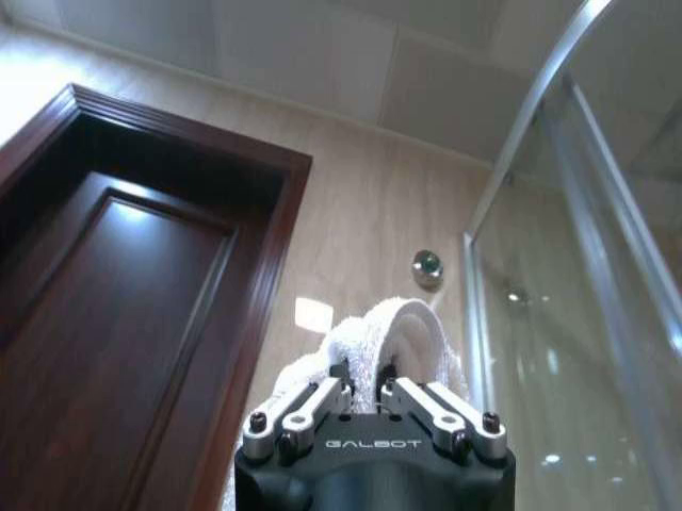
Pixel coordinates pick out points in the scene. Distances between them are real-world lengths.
Q1. Measure the point at [33, 208] to the point at [153, 279], straight line.
A1. around 38.6 centimeters

Q2. Which is at less depth: the point at [33, 208] or the point at [242, 54]?
A2. the point at [33, 208]

Q3. How far is the point at [153, 279] from where the picture was taken?
A3. around 97.3 centimeters

Q4. Of the point at [383, 433] and the point at [444, 115], which is a longer way from the camera?
A4. the point at [444, 115]

Q5. Under 20 centimeters from the camera, the point at [628, 457]? Write 1 for yes and 0 for no.
A5. 0

